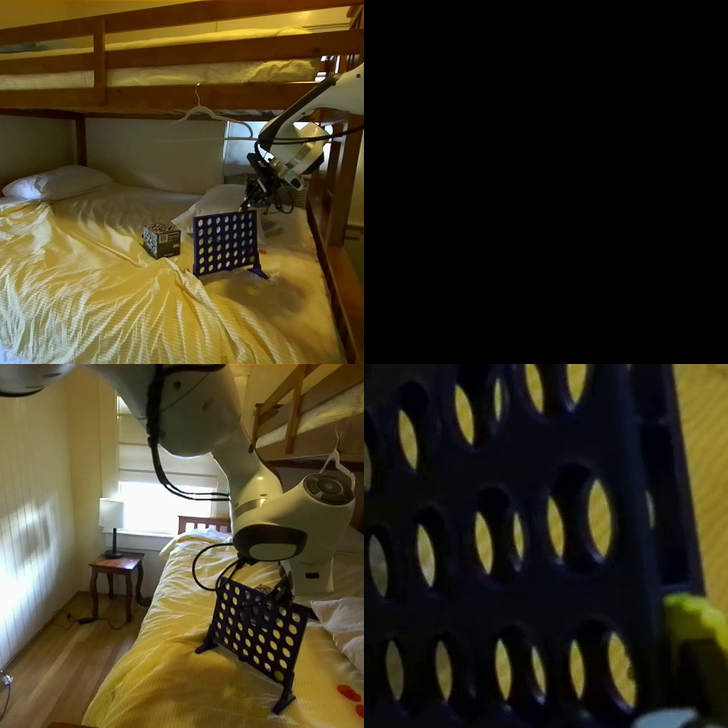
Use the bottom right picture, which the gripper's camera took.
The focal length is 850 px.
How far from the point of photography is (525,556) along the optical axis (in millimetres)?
198

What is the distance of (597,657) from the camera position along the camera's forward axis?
0.180 metres

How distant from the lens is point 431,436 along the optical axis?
0.748 ft

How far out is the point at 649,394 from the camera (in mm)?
173

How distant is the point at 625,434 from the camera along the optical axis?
0.551 feet

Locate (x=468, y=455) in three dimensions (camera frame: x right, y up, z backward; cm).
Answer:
(-1.9, 2.2, -21.5)

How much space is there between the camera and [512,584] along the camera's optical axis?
0.203m

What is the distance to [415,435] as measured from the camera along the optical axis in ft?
0.847

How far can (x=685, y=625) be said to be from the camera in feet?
0.539

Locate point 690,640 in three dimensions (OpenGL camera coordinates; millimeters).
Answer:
(28, -18, -163)

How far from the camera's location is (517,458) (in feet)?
0.649
